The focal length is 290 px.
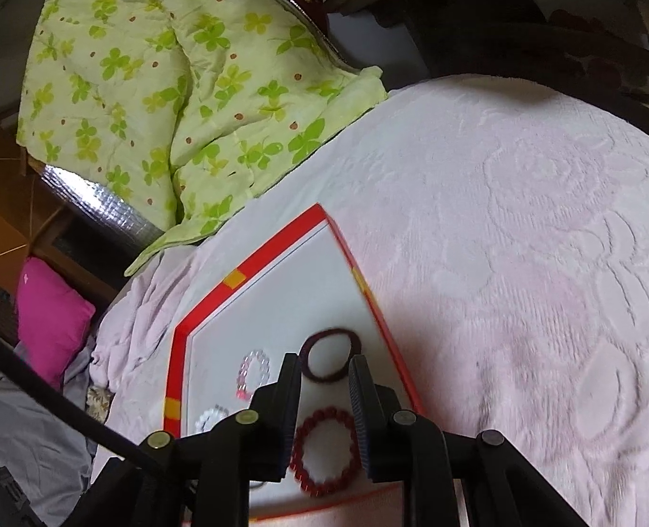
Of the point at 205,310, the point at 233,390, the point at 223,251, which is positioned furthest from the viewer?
the point at 223,251

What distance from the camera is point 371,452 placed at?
63mm

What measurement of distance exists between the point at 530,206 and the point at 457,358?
0.434ft

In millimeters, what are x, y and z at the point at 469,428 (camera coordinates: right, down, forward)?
(84, 92, 132)

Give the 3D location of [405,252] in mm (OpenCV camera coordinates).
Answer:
(68, -10, 237)

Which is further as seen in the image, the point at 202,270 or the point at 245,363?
the point at 202,270

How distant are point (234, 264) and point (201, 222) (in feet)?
0.878

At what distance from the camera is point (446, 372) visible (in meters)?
0.163

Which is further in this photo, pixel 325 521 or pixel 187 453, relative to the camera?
pixel 325 521

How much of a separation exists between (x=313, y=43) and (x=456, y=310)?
72.4 cm

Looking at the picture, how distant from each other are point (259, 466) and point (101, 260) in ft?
3.687

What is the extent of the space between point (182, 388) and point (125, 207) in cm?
81.6

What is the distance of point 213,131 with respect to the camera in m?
0.638

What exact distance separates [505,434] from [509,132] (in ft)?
0.912

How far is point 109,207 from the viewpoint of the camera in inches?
32.44

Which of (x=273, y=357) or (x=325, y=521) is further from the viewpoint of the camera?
(x=273, y=357)

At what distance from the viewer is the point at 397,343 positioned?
0.195m

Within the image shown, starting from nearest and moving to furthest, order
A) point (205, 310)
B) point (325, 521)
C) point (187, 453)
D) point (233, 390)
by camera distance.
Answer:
1. point (187, 453)
2. point (325, 521)
3. point (233, 390)
4. point (205, 310)

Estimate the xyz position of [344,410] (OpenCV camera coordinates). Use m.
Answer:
(0.014, 0.098, 0.178)

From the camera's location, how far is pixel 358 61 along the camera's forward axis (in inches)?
27.75

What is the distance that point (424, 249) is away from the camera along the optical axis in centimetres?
22.6

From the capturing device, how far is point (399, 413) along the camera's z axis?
74mm

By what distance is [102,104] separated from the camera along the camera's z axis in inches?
22.27
